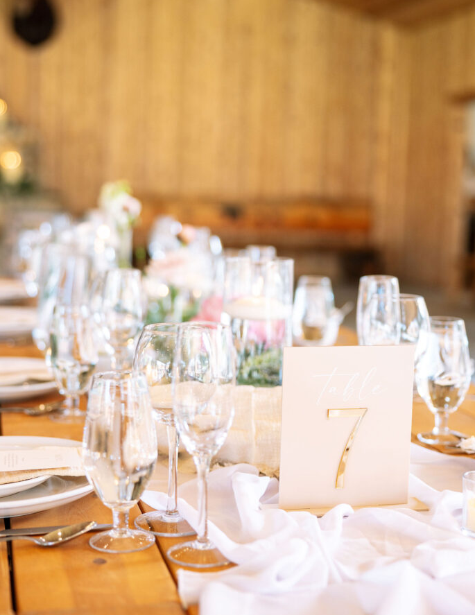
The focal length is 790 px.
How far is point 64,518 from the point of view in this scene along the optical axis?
82cm

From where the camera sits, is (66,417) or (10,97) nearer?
(66,417)

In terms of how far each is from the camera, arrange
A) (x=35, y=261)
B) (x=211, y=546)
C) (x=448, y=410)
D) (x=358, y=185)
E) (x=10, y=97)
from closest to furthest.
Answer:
(x=211, y=546) → (x=448, y=410) → (x=35, y=261) → (x=10, y=97) → (x=358, y=185)

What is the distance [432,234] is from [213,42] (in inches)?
134

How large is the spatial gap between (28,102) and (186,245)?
665 cm

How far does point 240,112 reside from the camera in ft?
29.7

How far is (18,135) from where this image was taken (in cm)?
791

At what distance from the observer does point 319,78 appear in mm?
9401

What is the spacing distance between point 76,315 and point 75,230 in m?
1.52

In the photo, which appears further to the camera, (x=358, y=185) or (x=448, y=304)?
(x=358, y=185)

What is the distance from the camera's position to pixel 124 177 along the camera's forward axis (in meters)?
8.69

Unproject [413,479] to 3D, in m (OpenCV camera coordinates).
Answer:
(0.20, 0.19, 0.90)

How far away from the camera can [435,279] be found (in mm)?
9408

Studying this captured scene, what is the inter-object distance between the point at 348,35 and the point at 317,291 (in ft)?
27.7

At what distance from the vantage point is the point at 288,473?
2.69 ft

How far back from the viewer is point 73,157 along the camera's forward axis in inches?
332

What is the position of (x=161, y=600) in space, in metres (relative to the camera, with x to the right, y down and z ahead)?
(-0.06, 0.24, 0.66)

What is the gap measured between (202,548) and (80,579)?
0.38 ft

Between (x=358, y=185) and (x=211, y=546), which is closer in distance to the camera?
(x=211, y=546)

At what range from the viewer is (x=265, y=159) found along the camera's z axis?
30.5ft

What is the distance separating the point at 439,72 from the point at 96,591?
9260 millimetres

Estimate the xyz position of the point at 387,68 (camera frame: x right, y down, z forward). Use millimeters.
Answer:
(1859, -2960, 9747)

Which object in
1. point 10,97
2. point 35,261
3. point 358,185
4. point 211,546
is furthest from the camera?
point 358,185
